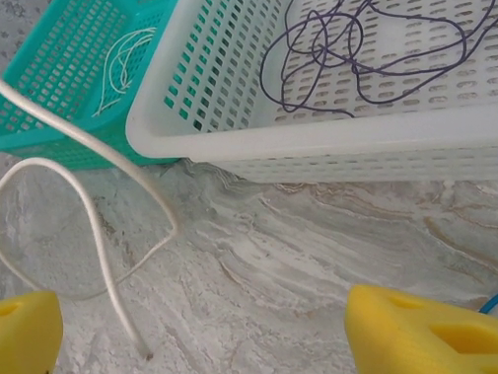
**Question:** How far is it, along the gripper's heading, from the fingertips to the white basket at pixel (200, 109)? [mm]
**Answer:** 200 millimeters forward.

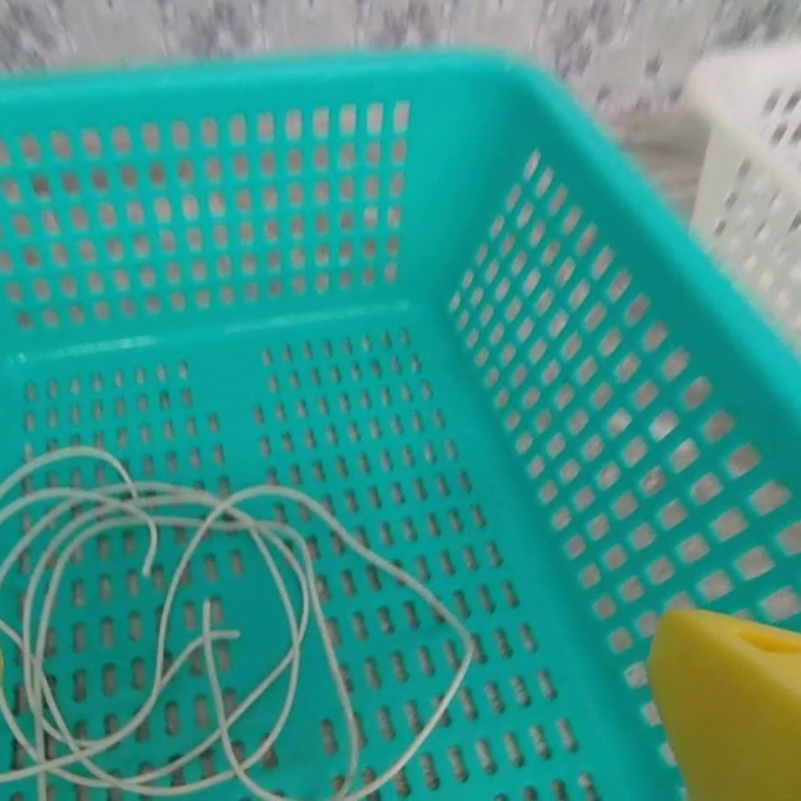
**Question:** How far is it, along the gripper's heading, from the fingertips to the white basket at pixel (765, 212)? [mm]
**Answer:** 163 millimeters forward.

